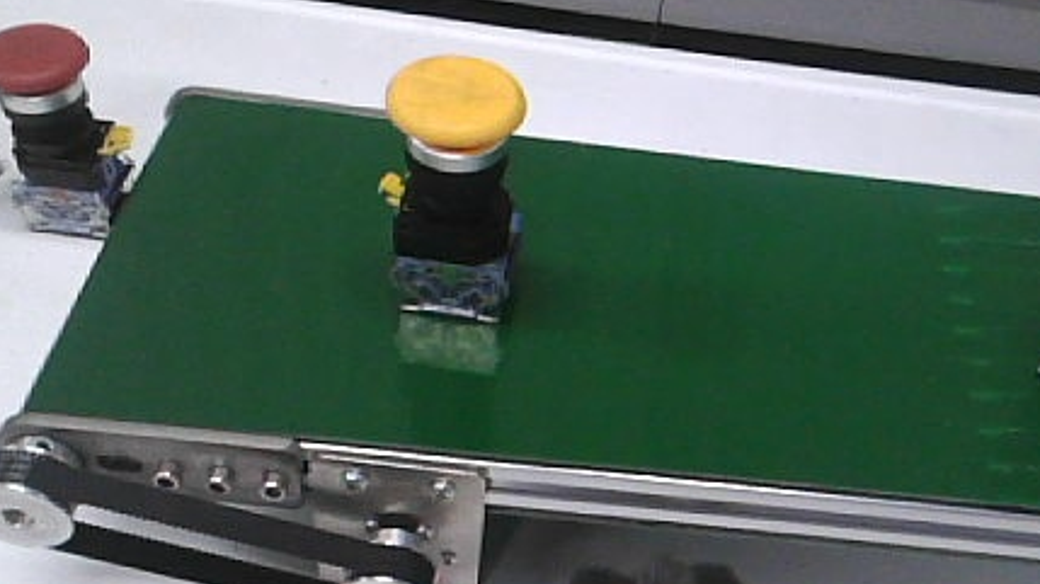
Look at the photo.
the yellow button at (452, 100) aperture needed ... 1.4 in
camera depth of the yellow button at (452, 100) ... 12.6 in
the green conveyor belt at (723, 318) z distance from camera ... 15.1 in
